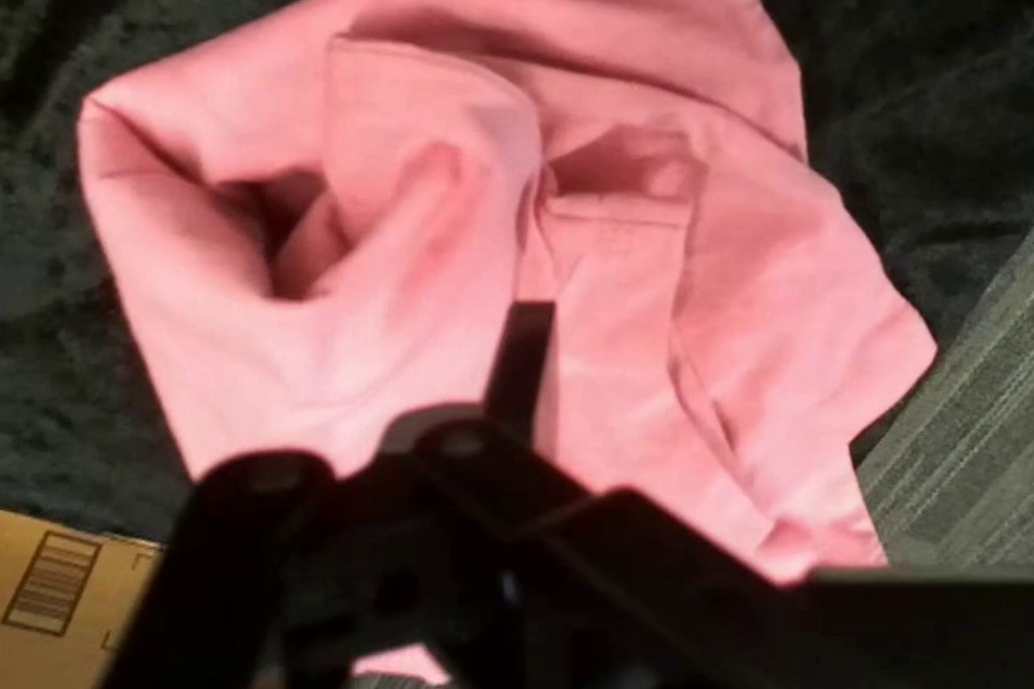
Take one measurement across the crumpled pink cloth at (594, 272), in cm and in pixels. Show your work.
Physical size ≈ 16.2 cm
Edge pixels: (128, 323), (869, 242)
Apparent size = √((869 − 128)² + (323 − 242)²) = 745 px
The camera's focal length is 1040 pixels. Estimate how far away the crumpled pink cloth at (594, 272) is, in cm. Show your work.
Depth = focal length × physical size ÷ apparent size = 1040 × 16.2 ÷ 745 = 22.6 cm
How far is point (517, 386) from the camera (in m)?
0.13
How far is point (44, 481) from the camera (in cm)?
28.5
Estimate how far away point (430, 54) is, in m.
0.19
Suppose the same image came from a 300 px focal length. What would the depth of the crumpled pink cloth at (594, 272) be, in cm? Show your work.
Depth = focal length × physical size ÷ apparent size = 300 × 16.2 ÷ 745 = 6.5 cm
